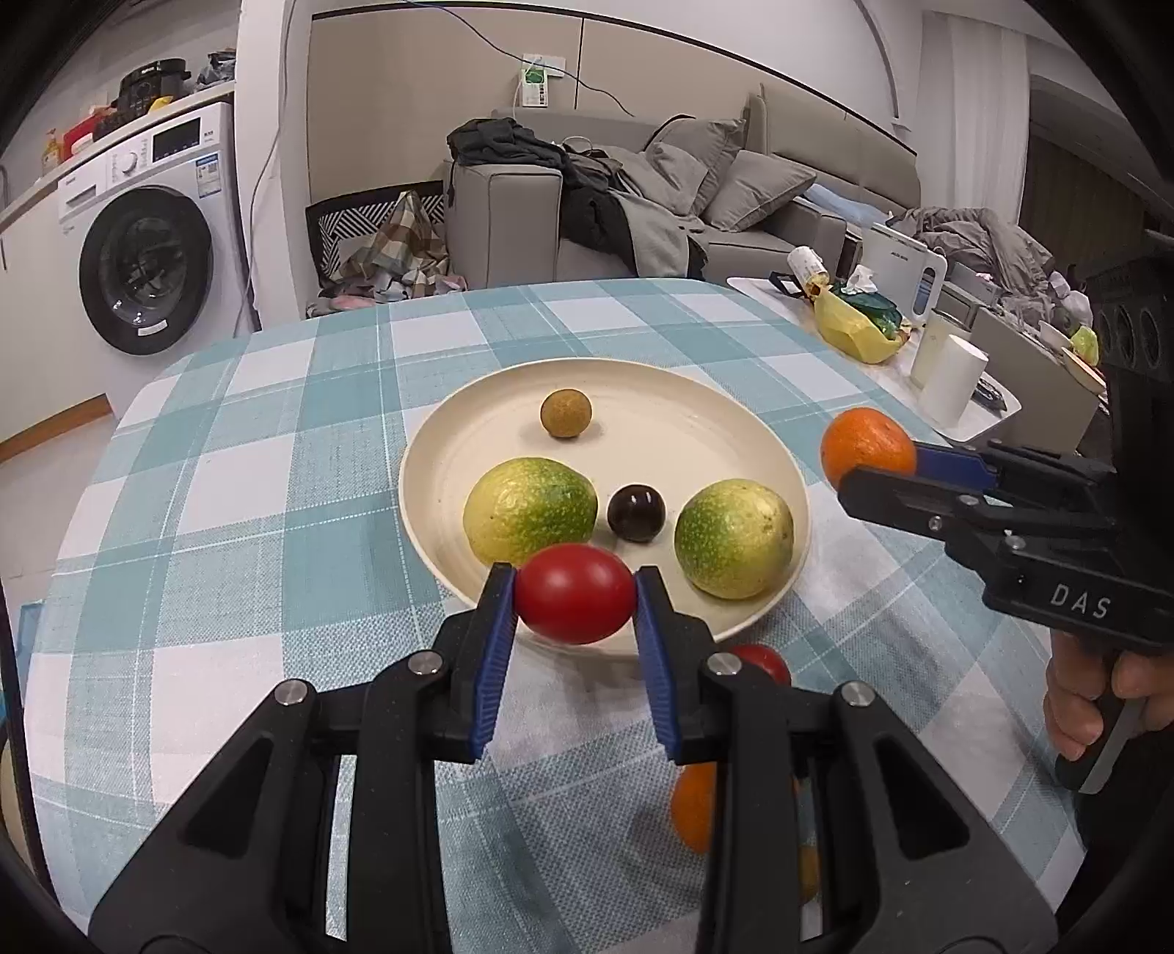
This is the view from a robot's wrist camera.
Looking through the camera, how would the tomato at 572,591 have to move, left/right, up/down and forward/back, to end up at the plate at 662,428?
Right by 5.4 cm; up by 5.0 cm; forward by 16.8 cm

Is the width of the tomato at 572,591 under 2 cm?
No

